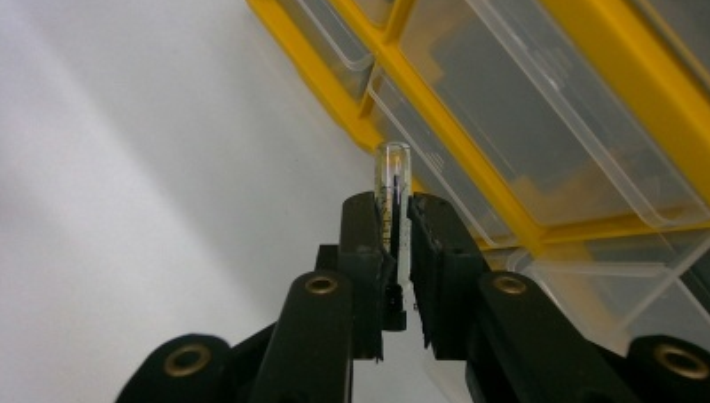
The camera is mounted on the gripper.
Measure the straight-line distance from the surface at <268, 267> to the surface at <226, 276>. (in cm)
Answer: Around 3.0 centimetres.
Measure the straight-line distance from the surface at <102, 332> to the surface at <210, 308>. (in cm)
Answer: Around 7.1 centimetres.
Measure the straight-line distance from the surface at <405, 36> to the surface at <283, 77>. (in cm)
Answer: Around 15.4 centimetres.
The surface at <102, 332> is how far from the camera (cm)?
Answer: Around 26.0 centimetres.
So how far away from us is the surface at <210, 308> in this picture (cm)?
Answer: Around 27.0 centimetres.
